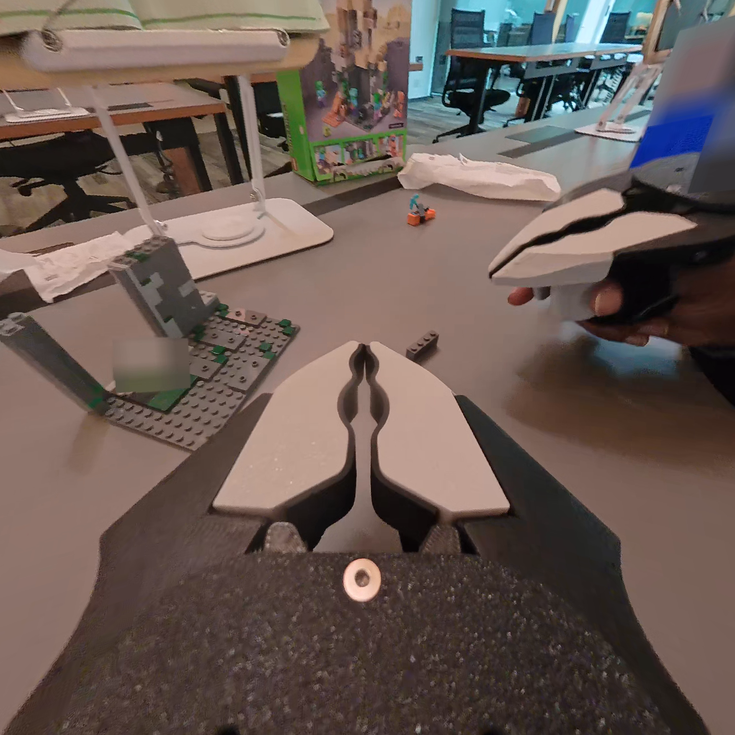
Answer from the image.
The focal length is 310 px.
Pixel x=572, y=200 — depth?
[A] 360 millimeters
[B] 193 millimeters
[C] 670 millimeters
B
Looking from the camera, how much further away is pixel x=302, y=326 than pixel x=261, y=528?
[A] 214 millimeters
[B] 126 millimeters
[C] 366 millimeters
A
am i right that pixel x=449, y=204 is further from camera than pixel x=408, y=297
[A] No
[B] Yes
B
Say the depth of pixel x=267, y=41.
[A] 1145 millimeters
[B] 454 millimeters
[C] 286 millimeters
[D] 721 millimeters
C
